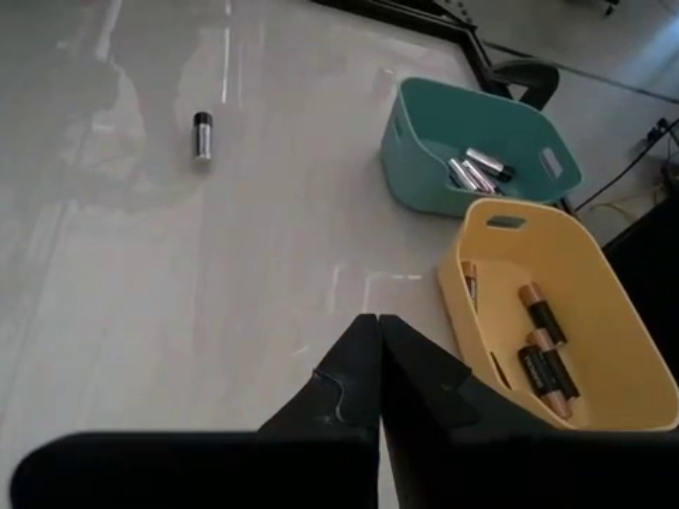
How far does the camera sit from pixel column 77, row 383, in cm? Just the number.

21.5

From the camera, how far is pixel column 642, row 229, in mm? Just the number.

1516

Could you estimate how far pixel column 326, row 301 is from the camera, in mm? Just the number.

290

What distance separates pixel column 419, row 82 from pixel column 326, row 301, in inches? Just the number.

8.1

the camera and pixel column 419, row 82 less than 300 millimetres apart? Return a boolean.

false

